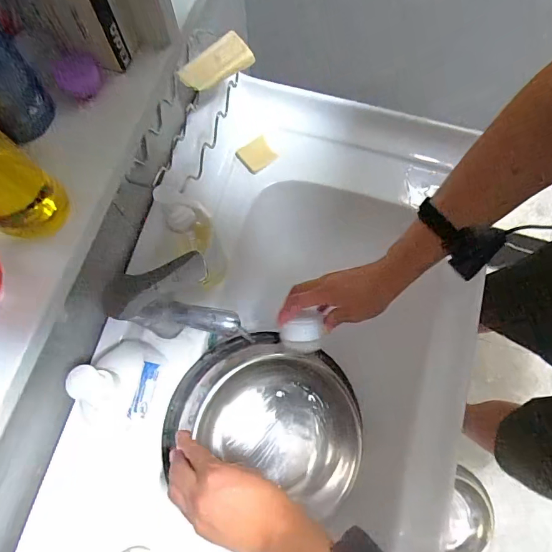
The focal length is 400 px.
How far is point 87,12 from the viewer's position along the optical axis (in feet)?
0.70

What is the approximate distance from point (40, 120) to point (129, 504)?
46.0 centimetres

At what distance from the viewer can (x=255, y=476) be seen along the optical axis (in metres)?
0.42

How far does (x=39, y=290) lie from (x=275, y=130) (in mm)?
495

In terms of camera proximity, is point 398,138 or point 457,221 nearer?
point 457,221

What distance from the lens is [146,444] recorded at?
1.702ft

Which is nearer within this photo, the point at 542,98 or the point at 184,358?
the point at 542,98

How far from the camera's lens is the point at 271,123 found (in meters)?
0.63

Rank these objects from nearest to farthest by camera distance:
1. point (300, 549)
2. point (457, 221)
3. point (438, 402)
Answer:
point (300, 549)
point (457, 221)
point (438, 402)

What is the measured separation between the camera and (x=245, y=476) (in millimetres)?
414

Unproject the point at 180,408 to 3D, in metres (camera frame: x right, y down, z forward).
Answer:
(-0.127, 0.177, 0.540)

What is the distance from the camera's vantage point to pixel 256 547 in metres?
0.39

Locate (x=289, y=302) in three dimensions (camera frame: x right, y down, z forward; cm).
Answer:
(1.8, 3.5, 53.6)

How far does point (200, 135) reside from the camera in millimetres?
578

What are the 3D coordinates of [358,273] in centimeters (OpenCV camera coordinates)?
(10.7, -0.3, 52.8)

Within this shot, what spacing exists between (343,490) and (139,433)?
275 mm

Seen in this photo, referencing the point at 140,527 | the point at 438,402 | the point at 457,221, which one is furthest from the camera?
the point at 438,402

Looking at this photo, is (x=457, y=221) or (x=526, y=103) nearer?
(x=526, y=103)

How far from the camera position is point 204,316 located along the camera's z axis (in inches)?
17.71

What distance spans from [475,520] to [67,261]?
4.016ft

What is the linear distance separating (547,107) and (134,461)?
0.60 m

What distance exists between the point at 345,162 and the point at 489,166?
9.77 inches

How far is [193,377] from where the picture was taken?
0.55 m
